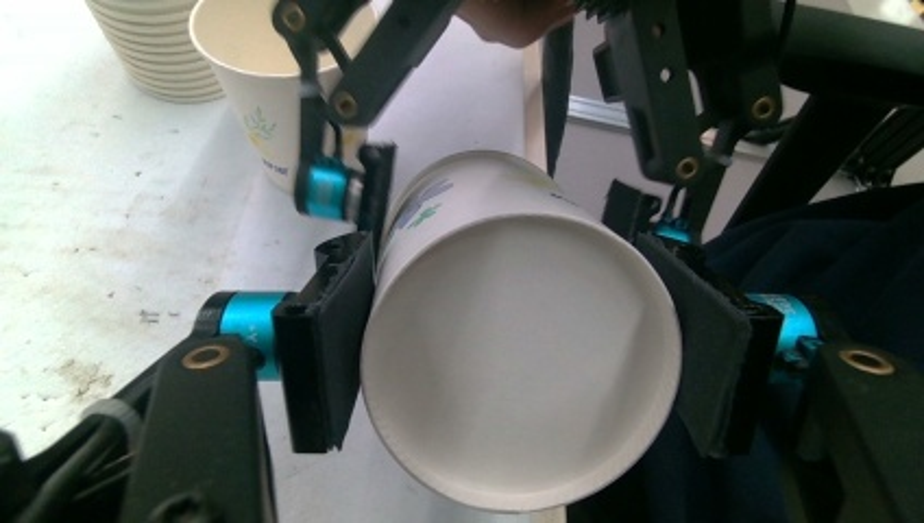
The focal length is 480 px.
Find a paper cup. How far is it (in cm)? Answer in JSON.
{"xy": [521, 343], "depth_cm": 7.9}
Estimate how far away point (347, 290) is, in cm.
8.4
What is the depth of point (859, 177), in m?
1.118
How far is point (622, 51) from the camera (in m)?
0.117
